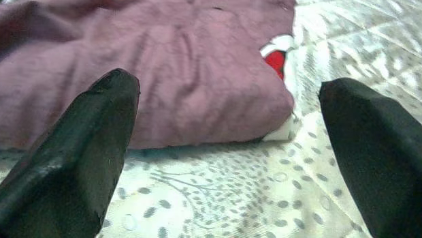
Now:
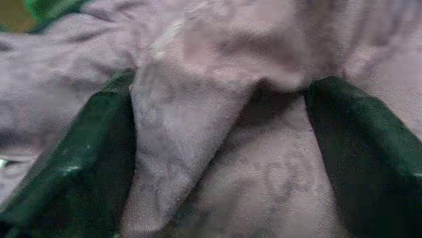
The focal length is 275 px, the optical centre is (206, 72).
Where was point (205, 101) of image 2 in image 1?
out of view
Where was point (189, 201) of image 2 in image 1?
out of view
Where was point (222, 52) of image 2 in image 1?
out of view
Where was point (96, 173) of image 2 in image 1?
on the gripper
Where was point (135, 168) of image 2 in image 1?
out of view
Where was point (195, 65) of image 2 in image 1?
out of view
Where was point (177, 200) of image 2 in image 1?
out of view
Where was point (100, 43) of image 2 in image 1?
out of view
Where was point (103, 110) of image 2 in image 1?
on the gripper
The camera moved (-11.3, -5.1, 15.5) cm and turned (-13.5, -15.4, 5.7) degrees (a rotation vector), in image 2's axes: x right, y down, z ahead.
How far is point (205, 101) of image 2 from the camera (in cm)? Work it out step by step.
Match in image 1: out of view, so can't triangulate
Estimated depth ~ 6.8 cm
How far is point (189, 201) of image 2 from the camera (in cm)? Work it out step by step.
Match in image 1: out of view, so can't triangulate
Estimated depth ~ 7.4 cm
